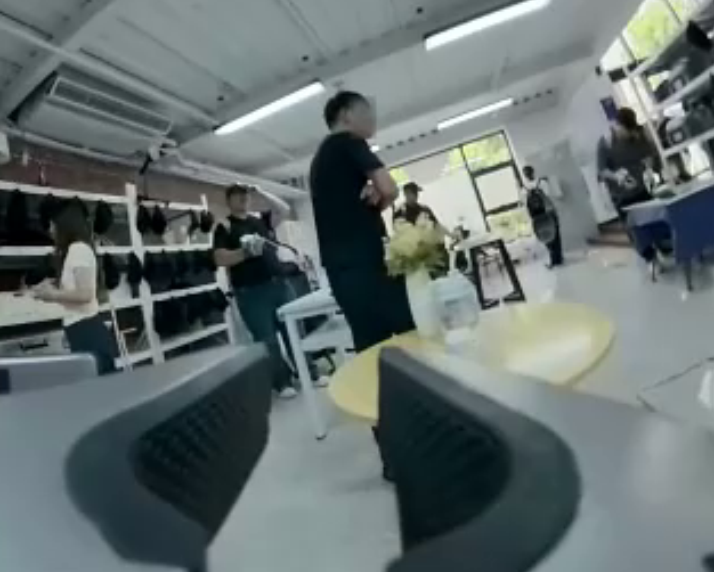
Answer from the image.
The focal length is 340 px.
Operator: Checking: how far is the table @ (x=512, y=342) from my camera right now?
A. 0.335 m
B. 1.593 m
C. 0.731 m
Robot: C
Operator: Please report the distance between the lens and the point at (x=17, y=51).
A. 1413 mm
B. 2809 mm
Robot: A
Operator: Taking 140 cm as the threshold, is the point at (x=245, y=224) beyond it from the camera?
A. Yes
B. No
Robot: A
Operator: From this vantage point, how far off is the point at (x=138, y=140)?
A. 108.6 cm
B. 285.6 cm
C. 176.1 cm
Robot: B
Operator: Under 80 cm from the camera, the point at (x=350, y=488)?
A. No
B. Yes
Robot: A
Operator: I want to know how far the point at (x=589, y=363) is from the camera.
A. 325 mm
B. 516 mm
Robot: B
